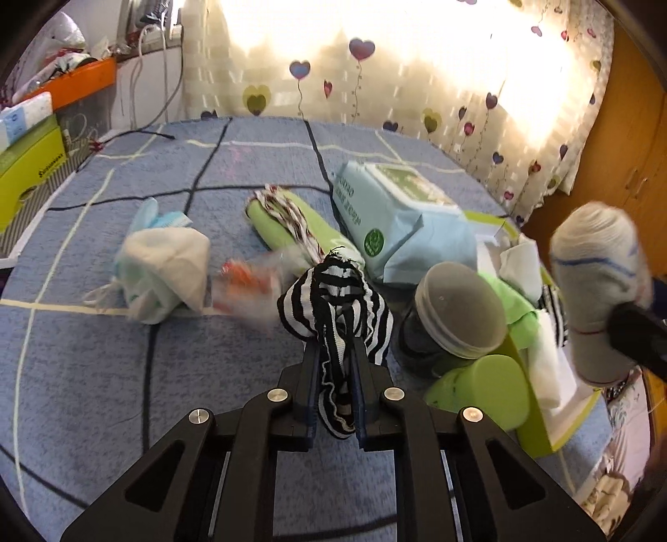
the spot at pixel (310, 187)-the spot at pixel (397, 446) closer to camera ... spot at pixel (397, 446)
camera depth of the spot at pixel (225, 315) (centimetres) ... 17.1
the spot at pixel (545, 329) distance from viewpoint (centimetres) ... 18.8
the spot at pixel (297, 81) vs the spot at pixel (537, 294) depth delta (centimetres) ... 19.9
